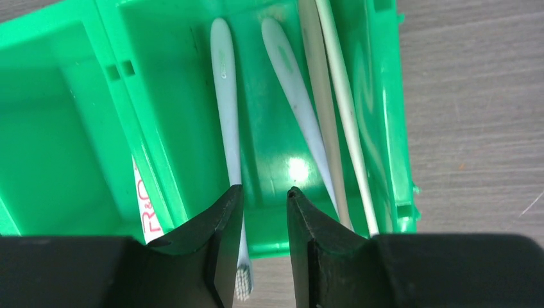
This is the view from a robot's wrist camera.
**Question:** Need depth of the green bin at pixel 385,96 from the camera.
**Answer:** 11.5 centimeters

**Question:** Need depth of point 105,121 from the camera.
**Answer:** 22.7 centimeters

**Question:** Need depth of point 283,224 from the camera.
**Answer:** 20.2 centimeters

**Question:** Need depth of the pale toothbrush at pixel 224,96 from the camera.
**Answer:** 18.0 centimeters

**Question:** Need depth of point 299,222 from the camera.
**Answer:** 9.3 centimeters

